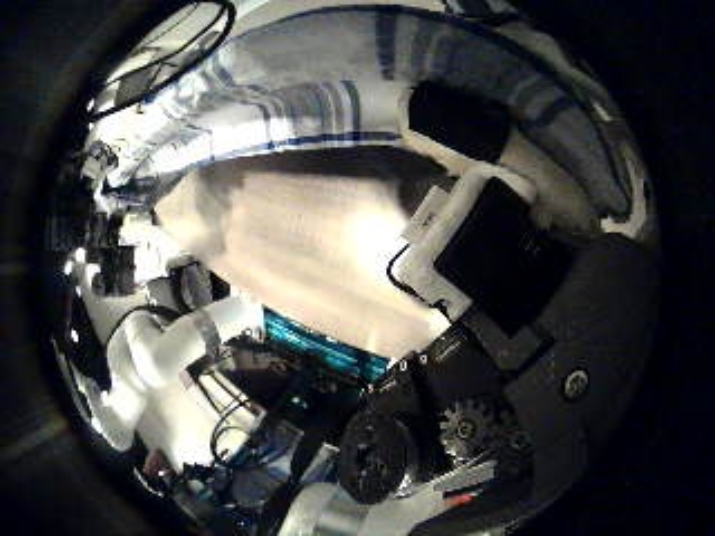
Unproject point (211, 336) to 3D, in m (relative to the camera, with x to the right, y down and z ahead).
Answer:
(-0.301, 0.155, 0.276)

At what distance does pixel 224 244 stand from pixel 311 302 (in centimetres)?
20.8

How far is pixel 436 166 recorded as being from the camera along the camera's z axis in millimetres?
136

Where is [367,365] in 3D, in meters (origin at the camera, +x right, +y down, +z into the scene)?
(0.034, 0.220, 0.331)

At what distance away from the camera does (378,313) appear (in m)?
0.193

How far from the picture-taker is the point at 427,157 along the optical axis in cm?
13.7

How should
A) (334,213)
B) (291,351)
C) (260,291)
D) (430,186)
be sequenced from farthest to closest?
(291,351) → (260,291) → (334,213) → (430,186)

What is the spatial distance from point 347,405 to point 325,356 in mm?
136

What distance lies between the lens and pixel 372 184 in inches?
6.35

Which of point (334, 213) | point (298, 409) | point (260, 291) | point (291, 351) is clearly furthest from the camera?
point (291, 351)

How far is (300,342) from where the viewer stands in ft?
1.247

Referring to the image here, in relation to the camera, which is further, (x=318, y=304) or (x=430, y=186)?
(x=318, y=304)

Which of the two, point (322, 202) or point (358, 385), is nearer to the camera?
point (322, 202)

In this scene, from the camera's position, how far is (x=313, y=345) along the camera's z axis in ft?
1.202

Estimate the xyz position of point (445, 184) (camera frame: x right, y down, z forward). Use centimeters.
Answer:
(8.8, -7.5, 13.7)

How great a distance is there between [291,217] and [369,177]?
108mm

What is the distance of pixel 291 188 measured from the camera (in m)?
0.193

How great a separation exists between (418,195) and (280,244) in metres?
0.180

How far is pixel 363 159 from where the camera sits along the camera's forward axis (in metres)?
0.157

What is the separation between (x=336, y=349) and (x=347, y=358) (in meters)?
0.032

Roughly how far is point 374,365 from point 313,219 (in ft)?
1.025

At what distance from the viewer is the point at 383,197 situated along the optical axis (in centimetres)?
16.1

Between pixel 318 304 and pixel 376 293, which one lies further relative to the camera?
pixel 318 304
